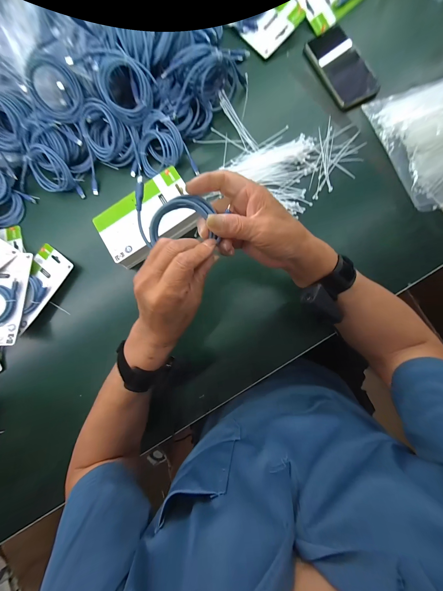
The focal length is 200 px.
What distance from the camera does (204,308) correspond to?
1.281ft

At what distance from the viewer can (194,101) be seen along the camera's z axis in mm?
388

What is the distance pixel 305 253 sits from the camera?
0.239 metres

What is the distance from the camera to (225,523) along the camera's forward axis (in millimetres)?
171

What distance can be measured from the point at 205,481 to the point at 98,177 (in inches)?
21.51

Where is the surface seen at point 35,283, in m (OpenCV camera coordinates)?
(-0.367, -0.023, 0.397)

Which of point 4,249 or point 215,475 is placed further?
point 4,249

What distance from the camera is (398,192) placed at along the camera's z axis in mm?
356

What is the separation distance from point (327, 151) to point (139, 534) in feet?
1.993

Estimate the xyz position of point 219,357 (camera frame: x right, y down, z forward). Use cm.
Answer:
(-0.4, 11.8, 38.2)

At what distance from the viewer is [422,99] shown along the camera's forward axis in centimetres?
35.0

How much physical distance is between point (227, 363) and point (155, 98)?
508mm

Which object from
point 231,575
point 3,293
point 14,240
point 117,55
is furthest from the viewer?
point 14,240

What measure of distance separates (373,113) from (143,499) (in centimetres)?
71.0

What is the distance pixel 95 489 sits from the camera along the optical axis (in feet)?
0.795

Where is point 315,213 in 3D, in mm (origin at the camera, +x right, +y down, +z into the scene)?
(229, -201, 492)

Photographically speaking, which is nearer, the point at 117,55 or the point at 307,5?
the point at 117,55

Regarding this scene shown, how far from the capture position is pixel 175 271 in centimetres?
19.2

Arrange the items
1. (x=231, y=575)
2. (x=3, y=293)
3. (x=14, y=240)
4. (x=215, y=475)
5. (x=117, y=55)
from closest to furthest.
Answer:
(x=231, y=575), (x=215, y=475), (x=117, y=55), (x=3, y=293), (x=14, y=240)

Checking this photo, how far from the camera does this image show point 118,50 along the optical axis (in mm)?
321

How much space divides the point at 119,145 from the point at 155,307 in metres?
0.391

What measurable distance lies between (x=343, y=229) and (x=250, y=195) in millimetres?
347

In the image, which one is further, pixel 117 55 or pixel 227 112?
pixel 227 112
